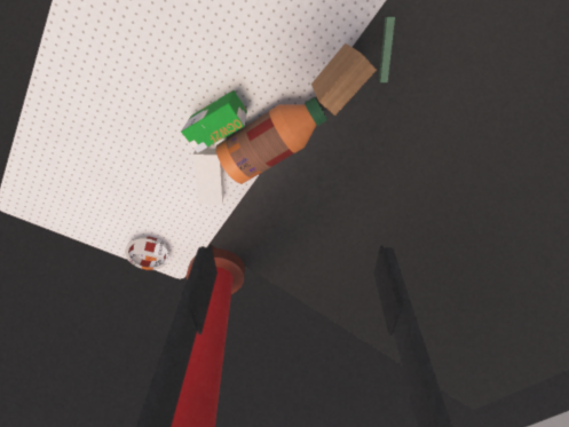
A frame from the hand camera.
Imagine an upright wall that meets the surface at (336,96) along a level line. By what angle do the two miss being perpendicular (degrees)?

0

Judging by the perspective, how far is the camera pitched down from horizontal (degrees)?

54

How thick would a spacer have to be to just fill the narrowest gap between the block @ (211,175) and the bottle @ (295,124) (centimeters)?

0.8

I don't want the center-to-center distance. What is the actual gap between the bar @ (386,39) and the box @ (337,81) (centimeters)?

2.6

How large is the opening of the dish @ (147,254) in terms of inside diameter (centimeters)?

5.3

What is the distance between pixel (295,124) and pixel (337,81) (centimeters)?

6.5

